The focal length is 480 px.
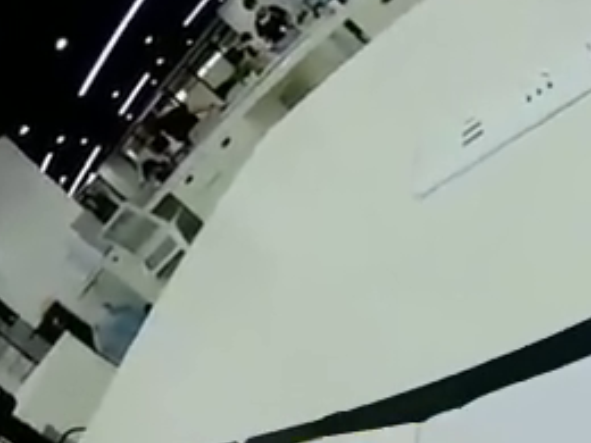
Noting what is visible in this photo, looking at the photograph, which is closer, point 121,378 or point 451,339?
point 451,339

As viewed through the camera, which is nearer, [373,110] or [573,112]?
[573,112]

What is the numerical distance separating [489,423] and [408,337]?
0.211ft

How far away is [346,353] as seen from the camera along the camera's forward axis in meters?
0.186

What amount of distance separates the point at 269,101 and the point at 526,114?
2.590 m

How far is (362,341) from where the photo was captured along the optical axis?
183 mm

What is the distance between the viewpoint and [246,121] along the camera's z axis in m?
2.511

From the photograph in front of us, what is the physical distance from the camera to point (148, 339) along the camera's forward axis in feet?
1.629

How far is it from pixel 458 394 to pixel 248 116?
8.247ft

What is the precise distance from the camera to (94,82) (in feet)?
16.969

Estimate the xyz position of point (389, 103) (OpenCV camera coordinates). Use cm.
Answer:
(8.1, -10.3, 40.4)

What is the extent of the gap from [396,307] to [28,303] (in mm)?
4540

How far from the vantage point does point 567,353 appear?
102 millimetres

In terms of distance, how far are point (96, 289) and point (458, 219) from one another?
4133 millimetres

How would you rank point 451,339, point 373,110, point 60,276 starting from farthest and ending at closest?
point 60,276 > point 373,110 > point 451,339

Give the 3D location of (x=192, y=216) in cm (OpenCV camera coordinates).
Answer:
(-67.8, -3.3, 310.4)

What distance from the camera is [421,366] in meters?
0.146

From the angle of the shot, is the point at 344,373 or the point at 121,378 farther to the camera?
the point at 121,378

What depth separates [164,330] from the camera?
0.465 metres

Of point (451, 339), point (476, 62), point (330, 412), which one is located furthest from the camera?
point (476, 62)

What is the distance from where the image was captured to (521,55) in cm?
25.5

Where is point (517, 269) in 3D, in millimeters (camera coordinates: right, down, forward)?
(70, 15, 141)

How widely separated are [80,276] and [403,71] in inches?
163.06
